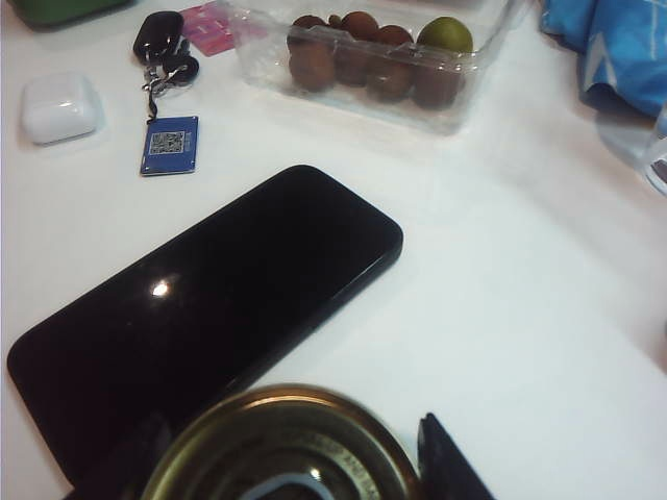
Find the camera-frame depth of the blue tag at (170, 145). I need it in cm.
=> The camera is 28.0 cm from the blue tag at (170, 145).
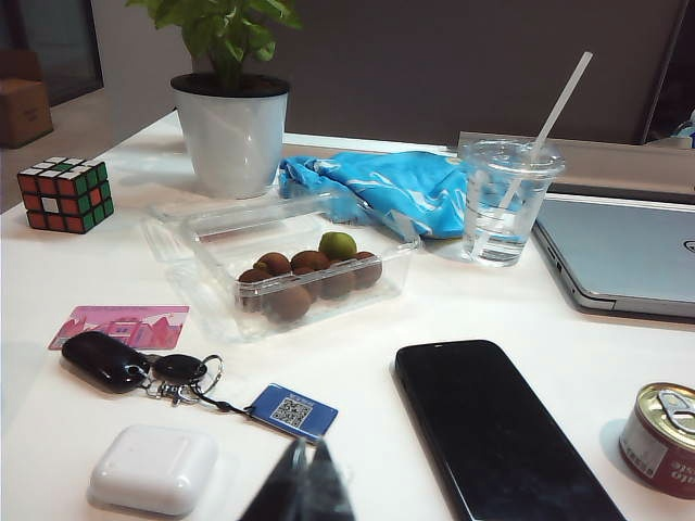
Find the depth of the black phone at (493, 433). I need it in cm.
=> The camera is 28.7 cm from the black phone at (493, 433).
